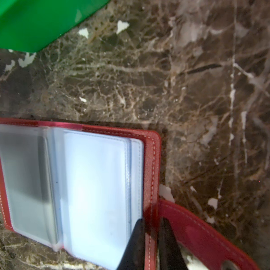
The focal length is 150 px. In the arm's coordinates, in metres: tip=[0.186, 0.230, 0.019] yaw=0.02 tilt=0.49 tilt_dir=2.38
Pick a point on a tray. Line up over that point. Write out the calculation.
Tray: pixel (6, 28)
Going straight down, the gripper lands at: (151, 224)
Offset right in the picture ~ -0.072 m
Offset up in the picture ~ 0.108 m
Picture right, in the arm's axes = (cos(yaw), sin(yaw)) = (cos(0.02), sin(0.02)) = (1.000, 0.020)
Picture up, in the arm's axes = (-sin(yaw), cos(yaw)) = (-0.020, 1.000)
Move = offset right * picture right + offset up * picture up = -0.072 * (1.000, 0.020) + 0.108 * (-0.020, 1.000) = (-0.074, 0.107) m
Goal = tip + move = (0.186, 0.230) + (-0.074, 0.107) = (0.112, 0.337) m
Length of the move = sqrt((-0.074)**2 + 0.107**2) = 0.130 m
Lined up to begin with (within 0.02 m)? 0.130 >= 0.02, so no
